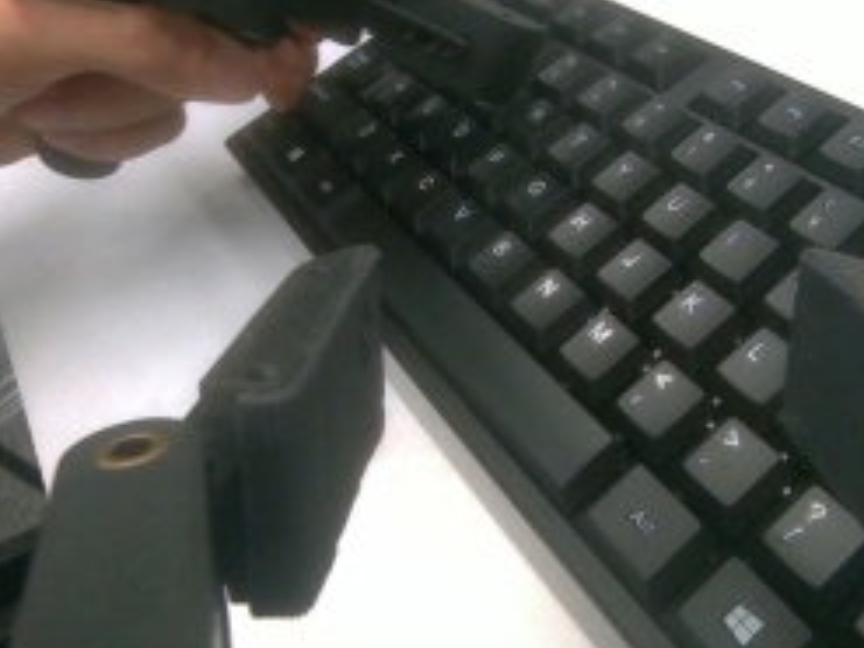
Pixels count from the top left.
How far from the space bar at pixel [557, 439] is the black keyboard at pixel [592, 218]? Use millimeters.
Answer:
60 mm.
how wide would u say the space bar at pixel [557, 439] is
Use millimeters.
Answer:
18 mm.
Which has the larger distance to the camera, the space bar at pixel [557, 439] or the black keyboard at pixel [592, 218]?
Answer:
The black keyboard.
